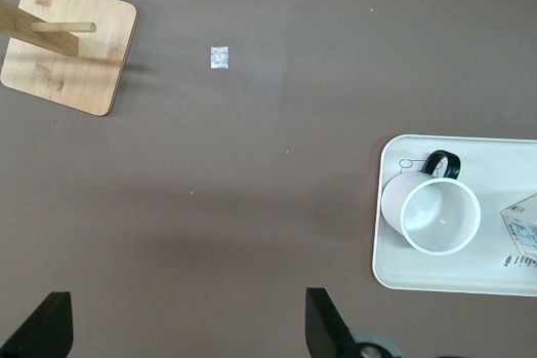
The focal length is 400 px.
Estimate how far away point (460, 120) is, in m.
0.545
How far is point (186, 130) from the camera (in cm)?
56.0
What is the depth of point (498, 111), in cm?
54.1
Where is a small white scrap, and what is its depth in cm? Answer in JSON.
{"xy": [218, 52], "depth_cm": 54.9}
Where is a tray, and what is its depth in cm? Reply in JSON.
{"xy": [498, 167], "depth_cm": 54.7}
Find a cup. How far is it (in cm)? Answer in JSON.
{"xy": [432, 210], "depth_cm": 55.8}
